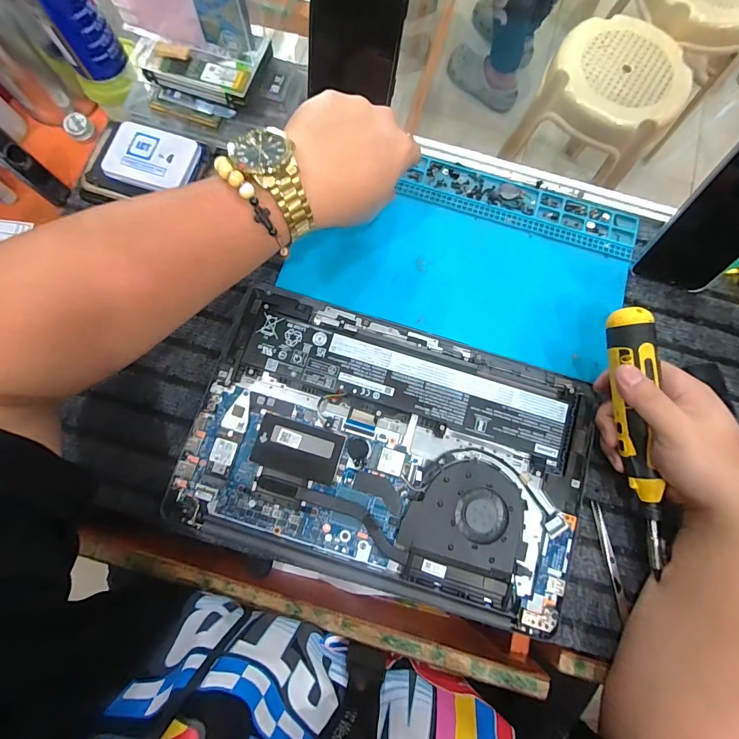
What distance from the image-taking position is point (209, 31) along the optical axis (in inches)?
12.89

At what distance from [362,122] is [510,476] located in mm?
320

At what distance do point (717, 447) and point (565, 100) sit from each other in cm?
98.0

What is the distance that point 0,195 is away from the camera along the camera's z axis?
38.4 centimetres

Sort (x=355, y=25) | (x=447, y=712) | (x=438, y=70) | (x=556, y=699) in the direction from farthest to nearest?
(x=438, y=70)
(x=556, y=699)
(x=355, y=25)
(x=447, y=712)

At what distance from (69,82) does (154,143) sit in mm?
144

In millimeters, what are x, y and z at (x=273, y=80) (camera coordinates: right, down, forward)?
(-92, -277, 357)

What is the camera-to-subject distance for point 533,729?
468 millimetres

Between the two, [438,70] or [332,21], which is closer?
[332,21]

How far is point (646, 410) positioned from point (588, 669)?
23.7cm

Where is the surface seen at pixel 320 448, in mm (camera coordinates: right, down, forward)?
(-44, 71, 339)

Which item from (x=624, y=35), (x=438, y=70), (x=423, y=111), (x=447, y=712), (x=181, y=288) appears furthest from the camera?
(x=438, y=70)

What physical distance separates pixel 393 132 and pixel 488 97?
4.766 feet

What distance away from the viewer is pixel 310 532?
1.079 ft

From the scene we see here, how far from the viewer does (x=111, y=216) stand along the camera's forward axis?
0.217m

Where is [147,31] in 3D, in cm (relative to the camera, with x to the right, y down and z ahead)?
(-20.7, -31.5, 34.8)

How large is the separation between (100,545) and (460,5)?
196.2 cm

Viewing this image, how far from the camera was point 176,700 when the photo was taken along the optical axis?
19.5cm

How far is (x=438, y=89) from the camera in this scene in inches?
56.58

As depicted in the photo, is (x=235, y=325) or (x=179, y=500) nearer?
(x=179, y=500)

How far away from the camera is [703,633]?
0.275 m

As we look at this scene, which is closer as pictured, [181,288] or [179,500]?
[181,288]

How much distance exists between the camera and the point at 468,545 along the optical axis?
328mm
